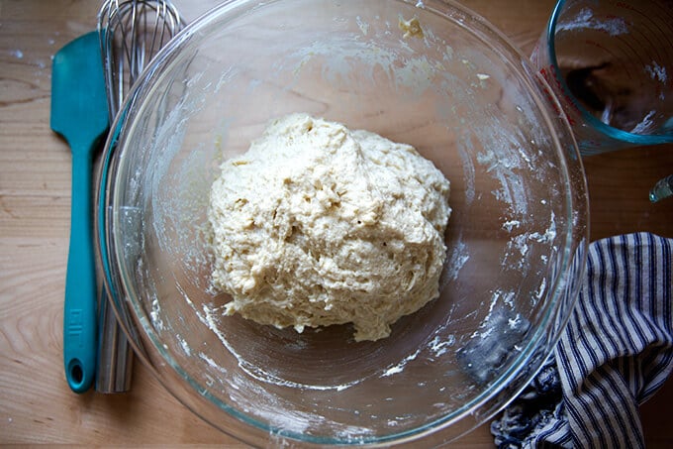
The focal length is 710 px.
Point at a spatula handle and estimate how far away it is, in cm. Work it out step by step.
Position in the image: (81, 282)
Opposite edges: (79, 392), (81, 152)
Size in pixels = sqrt((81 - 79)^2 + (392 - 152)^2) = 240 px
Physical size ≈ 19.8 cm
Depth = focal length * physical size / size in pixels = 710 * 19.8 / 240 = 58.6 cm
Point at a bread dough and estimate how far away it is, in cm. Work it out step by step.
Position in the image: (329, 227)
Opposite edges: (210, 219), (443, 237)
Size in pixels = sqrt((443 - 210)^2 + (237 - 219)^2) = 234 px
Physical size ≈ 17.9 cm
Depth = focal length * physical size / size in pixels = 710 * 17.9 / 234 = 54.3 cm
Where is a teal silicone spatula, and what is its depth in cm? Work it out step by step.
Position in the image: (84, 142)
Opposite edges: (78, 38), (81, 392)
Size in pixels = sqrt((81 - 78)^2 + (392 - 38)^2) = 354 px
Physical size ≈ 29.2 cm
Depth = focal length * physical size / size in pixels = 710 * 29.2 / 354 = 58.6 cm
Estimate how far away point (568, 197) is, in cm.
53.8
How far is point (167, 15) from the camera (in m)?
0.60
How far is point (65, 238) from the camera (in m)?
0.61
